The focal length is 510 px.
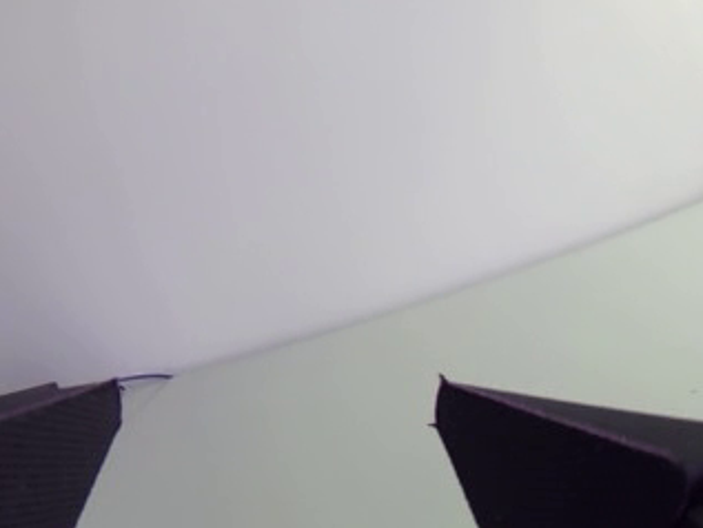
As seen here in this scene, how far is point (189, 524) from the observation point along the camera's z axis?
0.381 meters

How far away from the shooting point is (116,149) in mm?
724

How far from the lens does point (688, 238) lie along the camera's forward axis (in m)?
0.665

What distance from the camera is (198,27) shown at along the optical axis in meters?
0.699

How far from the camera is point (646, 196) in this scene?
0.814 meters

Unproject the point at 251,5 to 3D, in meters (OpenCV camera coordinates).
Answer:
(-0.143, -0.402, 0.700)

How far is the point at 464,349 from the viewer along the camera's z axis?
59.0 cm

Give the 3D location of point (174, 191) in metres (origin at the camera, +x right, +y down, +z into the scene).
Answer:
(-0.275, -0.114, 0.748)

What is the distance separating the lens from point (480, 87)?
0.757 metres

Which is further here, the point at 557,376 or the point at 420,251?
the point at 420,251

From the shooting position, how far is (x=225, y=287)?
0.784m

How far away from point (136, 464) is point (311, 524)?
10.60 inches

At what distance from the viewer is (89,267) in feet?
2.483

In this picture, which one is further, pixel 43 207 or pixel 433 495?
pixel 43 207

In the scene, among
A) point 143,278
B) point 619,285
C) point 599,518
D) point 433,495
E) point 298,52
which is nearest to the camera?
point 599,518

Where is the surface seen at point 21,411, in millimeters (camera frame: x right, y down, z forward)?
(-51, 23, 64)

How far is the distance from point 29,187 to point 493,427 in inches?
33.90

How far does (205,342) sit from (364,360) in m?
0.299

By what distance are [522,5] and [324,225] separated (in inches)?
19.80

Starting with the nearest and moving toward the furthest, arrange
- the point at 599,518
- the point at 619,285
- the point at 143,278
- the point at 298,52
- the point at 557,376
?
1. the point at 599,518
2. the point at 557,376
3. the point at 619,285
4. the point at 298,52
5. the point at 143,278

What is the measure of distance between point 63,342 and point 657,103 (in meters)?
1.172

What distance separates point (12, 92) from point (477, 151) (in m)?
0.787
